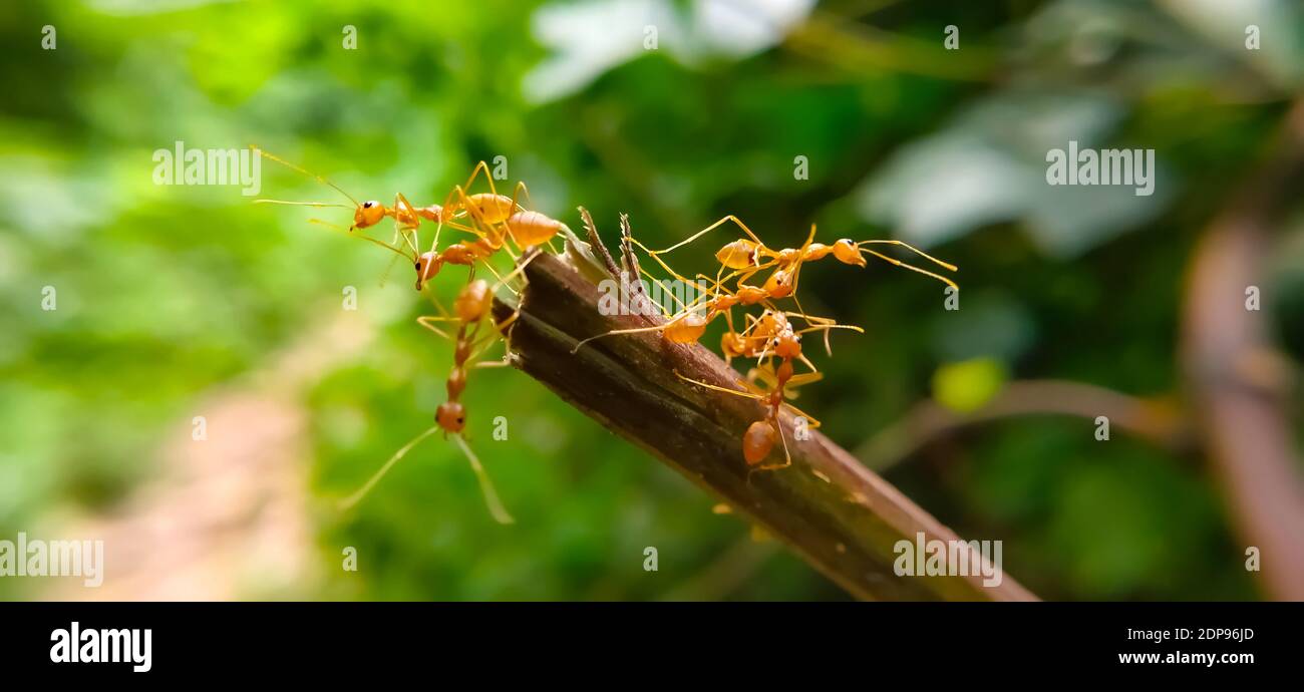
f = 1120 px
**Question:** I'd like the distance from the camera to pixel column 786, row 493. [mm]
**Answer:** 44 millimetres.

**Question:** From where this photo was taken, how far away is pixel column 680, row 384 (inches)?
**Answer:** 1.6 inches.

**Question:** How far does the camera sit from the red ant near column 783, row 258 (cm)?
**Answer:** 5.6 centimetres.

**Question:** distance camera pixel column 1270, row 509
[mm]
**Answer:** 73 millimetres.

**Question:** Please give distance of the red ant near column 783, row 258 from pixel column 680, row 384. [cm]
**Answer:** 1.7 centimetres.

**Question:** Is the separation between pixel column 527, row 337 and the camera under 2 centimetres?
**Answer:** No.

